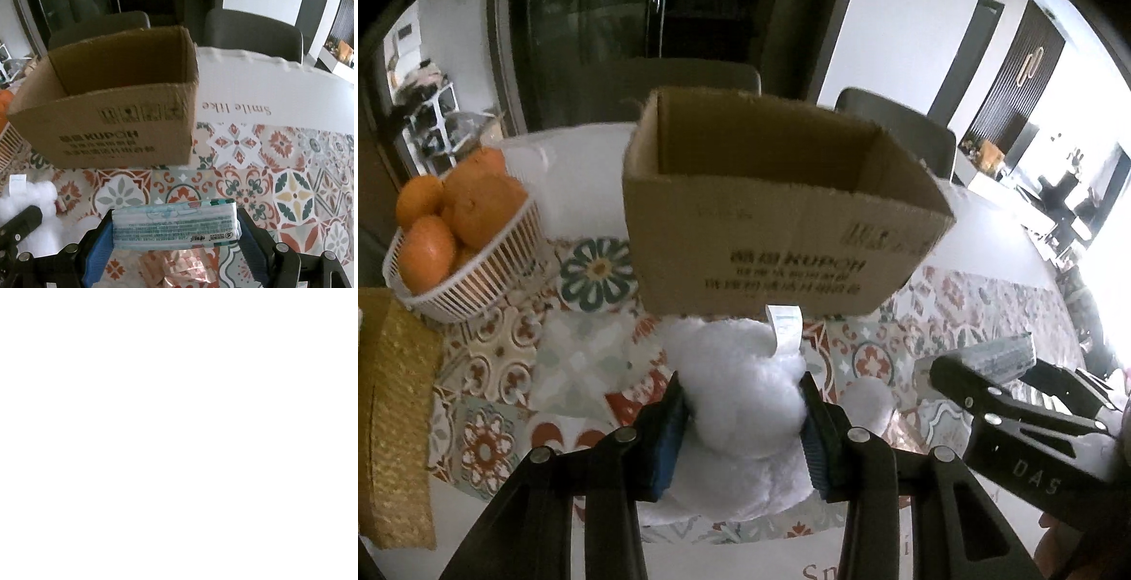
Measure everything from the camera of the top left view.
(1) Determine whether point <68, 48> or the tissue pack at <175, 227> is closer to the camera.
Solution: the tissue pack at <175, 227>
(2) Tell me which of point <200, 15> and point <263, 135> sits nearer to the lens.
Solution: point <263, 135>
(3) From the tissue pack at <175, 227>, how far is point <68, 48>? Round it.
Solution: 12 inches
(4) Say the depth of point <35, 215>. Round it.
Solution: 4 inches
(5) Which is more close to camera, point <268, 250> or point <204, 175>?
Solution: point <268, 250>
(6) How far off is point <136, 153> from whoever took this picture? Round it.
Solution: 9 inches
